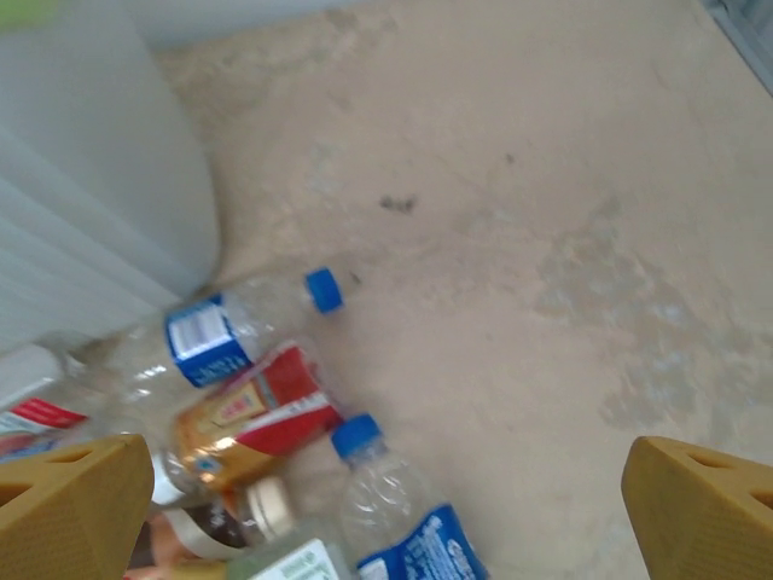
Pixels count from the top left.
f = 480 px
Q: Suppose the camera sits at the origin with axes x right, y up, z forward. Where, in m, is the blue label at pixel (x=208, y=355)?
A: [-0.111, -0.044, 0.301]
